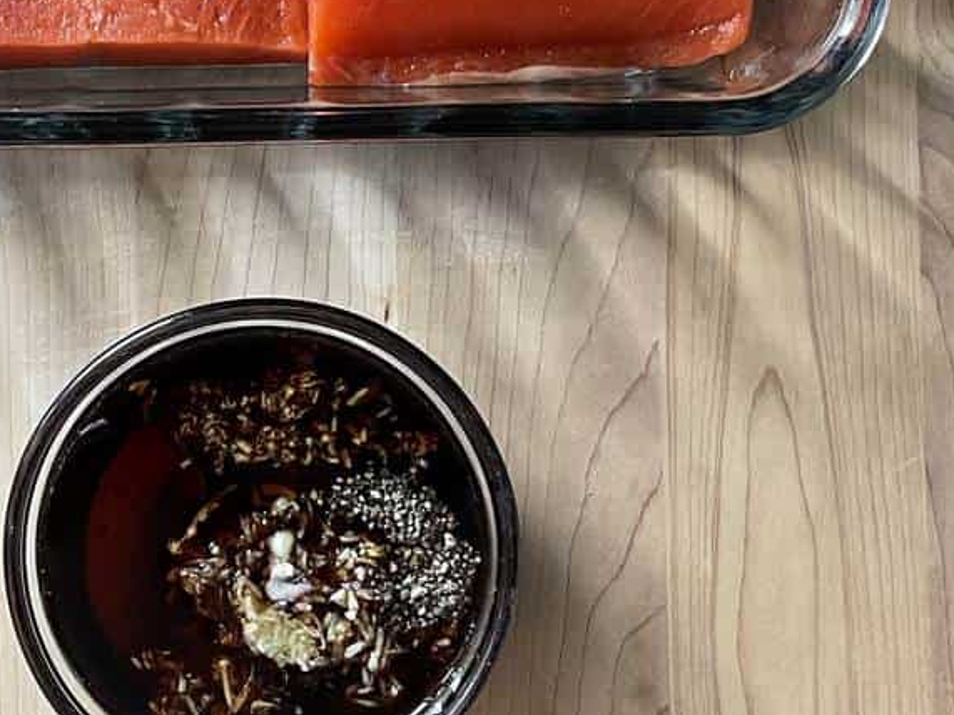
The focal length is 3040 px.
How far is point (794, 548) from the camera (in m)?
0.604
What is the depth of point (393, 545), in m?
0.581
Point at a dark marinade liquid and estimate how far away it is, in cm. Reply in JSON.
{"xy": [157, 510], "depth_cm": 59.0}
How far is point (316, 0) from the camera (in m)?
0.572
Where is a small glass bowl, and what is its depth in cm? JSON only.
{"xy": [147, 365], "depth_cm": 57.8}
